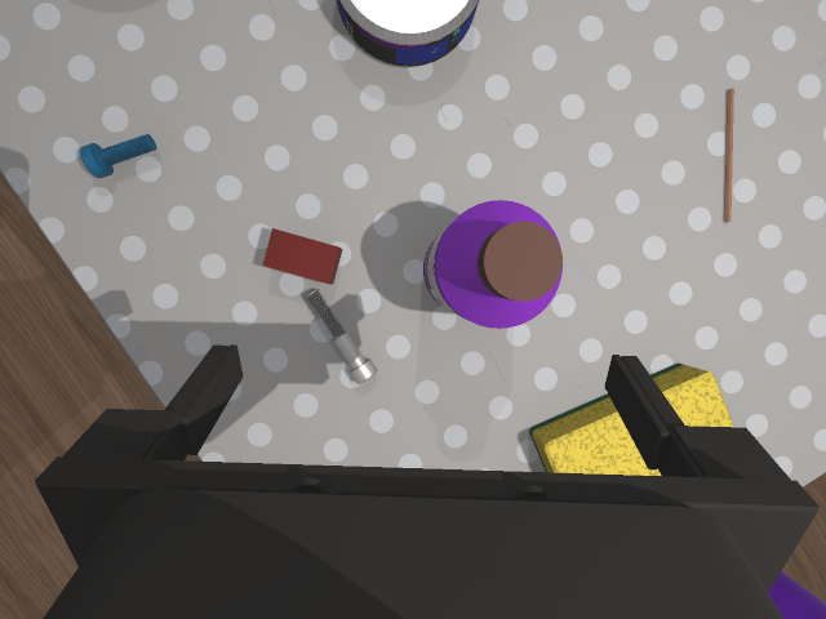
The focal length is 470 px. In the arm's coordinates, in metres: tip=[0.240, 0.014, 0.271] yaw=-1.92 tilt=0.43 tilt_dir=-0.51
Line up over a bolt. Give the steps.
Bolt: at (343, 341)
Spot straight below the gripper: (403, 315)
Gap right in the picture ≈ -0.036 m
Gap up in the picture ≈ -0.015 m
Picture right, in the arm's axes = (cos(yaw), sin(yaw)) = (cos(-1.92), sin(-1.92)) = (-0.342, -0.940)
Picture up, in the arm's axes = (-sin(yaw), cos(yaw)) = (0.940, -0.342)
Move = gap right × picture right + gap up × picture up = -0.036 × (-0.342, -0.940) + (-0.015) × (0.940, -0.342) = (-0.002, 0.039) m
Goal = tip + move = (0.240, 0.014) + (-0.002, 0.039) = (0.238, 0.053) m
Distance to move = √((-0.002)² + 0.039²) = 0.039 m
Lined up to begin with (within 0.02 m)? 0.039 ≥ 0.02, so no
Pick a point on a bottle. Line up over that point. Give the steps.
Bottle: at (500, 265)
Spot straight below the gripper: (403, 315)
Gap right in the picture ≈ 0.032 m
Gap up in the picture ≈ 0.029 m
Picture right, in the arm's axes = (cos(yaw), sin(yaw)) = (cos(-1.92), sin(-1.92)) = (-0.342, -0.940)
Picture up, in the arm's axes = (-sin(yaw), cos(yaw)) = (0.940, -0.342)
Move = gap right × picture right + gap up × picture up = 0.032 × (-0.342, -0.940) + 0.029 × (0.940, -0.342) = (0.016, -0.040) m
Goal = tip + move = (0.240, 0.014) + (0.016, -0.040) = (0.256, -0.026) m
Distance to move = √(0.016² + (-0.040)²) = 0.043 m
Lined up to begin with (within 0.02 m)? 0.043 ≥ 0.02, so no
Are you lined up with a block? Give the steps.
Block: at (302, 257)
Spot straight below the gripper: (403, 315)
Gap right in the picture ≈ -0.060 m
Gap up in the picture ≈ 0.034 m
Picture right, in the arm's axes = (cos(yaw), sin(yaw)) = (cos(-1.92), sin(-1.92)) = (-0.342, -0.940)
Picture up, in the arm's axes = (-sin(yaw), cos(yaw)) = (0.940, -0.342)
Move = gap right × picture right + gap up × picture up = -0.060 × (-0.342, -0.940) + 0.034 × (0.940, -0.342) = (0.052, 0.045) m
Goal = tip + move = (0.240, 0.014) + (0.052, 0.045) = (0.292, 0.059) m
Distance to move = √(0.052² + 0.045²) = 0.069 m
Lined up (within 0.02 m)? 0.069 ≥ 0.02, so no
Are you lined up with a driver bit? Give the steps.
Driver bit: at (729, 155)
Spot straight below the gripper: (403, 315)
Gap right in the picture ≈ 0.206 m
Gap up in the picture ≈ 0.107 m
Picture right, in the arm's axes = (cos(yaw), sin(yaw)) = (cos(-1.92), sin(-1.92)) = (-0.342, -0.940)
Picture up, in the arm's axes = (-sin(yaw), cos(yaw)) = (0.940, -0.342)
Move = gap right × picture right + gap up × picture up = 0.206 × (-0.342, -0.940) + 0.107 × (0.940, -0.342) = (0.030, -0.230) m
Goal = tip + move = (0.240, 0.014) + (0.030, -0.230) = (0.270, -0.216) m
Distance to move = √(0.030² + (-0.230)²) = 0.232 m
Lined up (within 0.02 m)? 0.232 ≥ 0.02, so no
